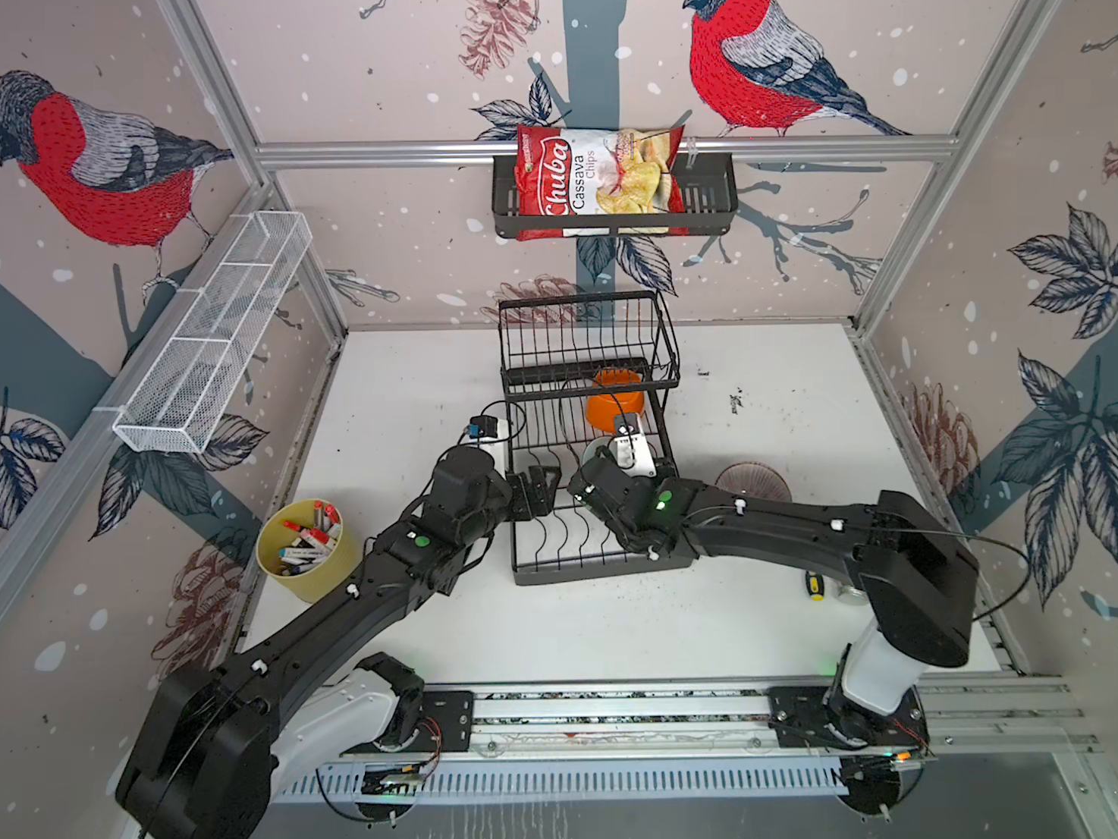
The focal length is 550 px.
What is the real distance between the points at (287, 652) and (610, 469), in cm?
36.6
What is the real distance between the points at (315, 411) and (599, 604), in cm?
71.2
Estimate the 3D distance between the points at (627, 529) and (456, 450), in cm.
22.6
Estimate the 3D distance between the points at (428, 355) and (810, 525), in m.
0.877
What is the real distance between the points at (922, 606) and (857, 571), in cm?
5.1
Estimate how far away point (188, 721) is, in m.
0.440
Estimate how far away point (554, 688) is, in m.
0.777
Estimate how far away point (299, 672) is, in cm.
45.0
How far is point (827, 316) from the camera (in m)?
1.274
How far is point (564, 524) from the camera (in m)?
0.913
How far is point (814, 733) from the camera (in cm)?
73.0
